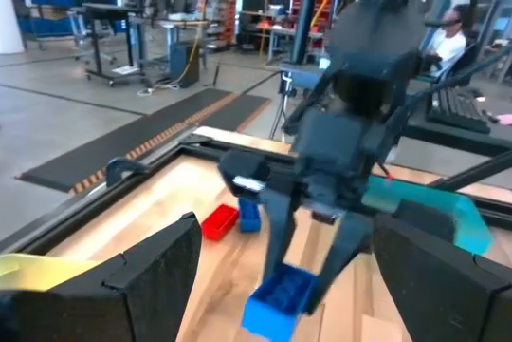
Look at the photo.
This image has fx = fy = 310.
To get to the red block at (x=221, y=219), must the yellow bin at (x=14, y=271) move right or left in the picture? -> right
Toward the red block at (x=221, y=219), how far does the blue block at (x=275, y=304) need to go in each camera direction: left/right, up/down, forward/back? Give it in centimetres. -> left 6.9; up 1.2; forward 27.6
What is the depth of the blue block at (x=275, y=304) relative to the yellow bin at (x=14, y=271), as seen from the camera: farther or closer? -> closer
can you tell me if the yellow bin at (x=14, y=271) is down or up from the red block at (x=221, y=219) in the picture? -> down
